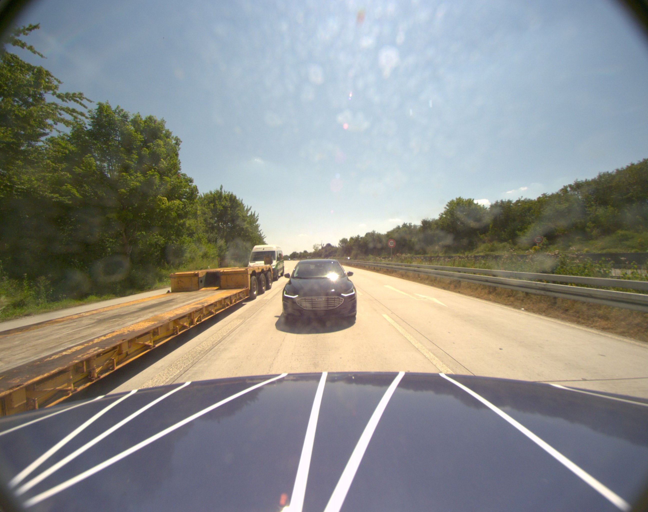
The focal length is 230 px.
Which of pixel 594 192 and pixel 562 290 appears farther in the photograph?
pixel 594 192

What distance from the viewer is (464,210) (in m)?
35.0

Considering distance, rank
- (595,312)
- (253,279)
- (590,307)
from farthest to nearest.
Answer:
(253,279) > (595,312) > (590,307)

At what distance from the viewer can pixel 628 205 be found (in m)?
17.4

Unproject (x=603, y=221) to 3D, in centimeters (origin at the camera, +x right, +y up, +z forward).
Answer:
(2211, 291, 1811)

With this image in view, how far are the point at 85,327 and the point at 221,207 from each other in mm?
33238

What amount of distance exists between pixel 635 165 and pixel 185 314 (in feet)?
102

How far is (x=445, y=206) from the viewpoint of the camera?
37.7 m

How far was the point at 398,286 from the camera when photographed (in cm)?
1159

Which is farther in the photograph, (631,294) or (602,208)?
(602,208)

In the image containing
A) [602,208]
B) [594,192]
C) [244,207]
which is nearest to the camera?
[602,208]

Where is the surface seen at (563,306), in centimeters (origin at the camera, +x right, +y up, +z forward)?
(607, -122, 580)

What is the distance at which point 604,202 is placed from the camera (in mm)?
19888

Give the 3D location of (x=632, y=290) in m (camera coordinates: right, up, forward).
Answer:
(5.84, -0.61, 4.33)

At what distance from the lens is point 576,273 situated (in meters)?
6.21

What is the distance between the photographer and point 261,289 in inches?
377

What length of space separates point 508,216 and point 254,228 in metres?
37.5

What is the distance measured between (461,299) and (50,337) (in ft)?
34.1

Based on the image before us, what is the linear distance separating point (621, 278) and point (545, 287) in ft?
4.88

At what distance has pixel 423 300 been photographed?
26.2ft

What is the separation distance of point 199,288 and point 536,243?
27.8m

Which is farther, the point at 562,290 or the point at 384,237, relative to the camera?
the point at 384,237

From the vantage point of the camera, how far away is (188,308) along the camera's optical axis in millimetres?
5507
